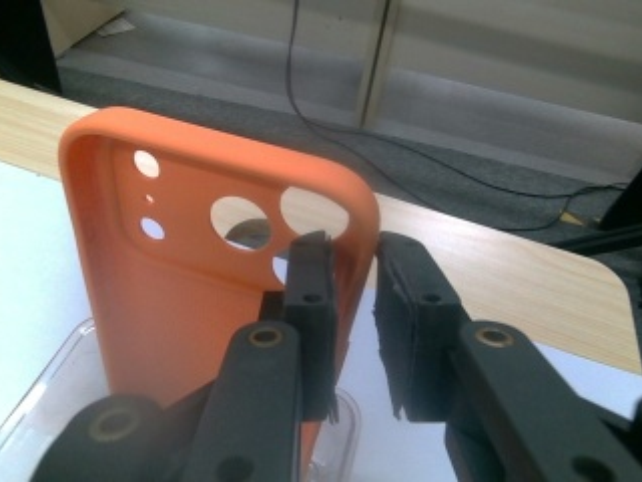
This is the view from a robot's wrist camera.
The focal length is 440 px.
Tell me the distance between the camera and point (117,458). Report lengths in cm. A rough figure will do. Say it as you would aloud. five centimetres
Tell me the distance between the camera and the orange phone case near (191,302). Report lengths in cm. A rough figure will do. Say it as you would aloud. eleven centimetres
Tell me the distance between the camera and point (340,41). Report lengths in cm. A rough figure will do. Say it as you would aloud. one hundred thirty centimetres
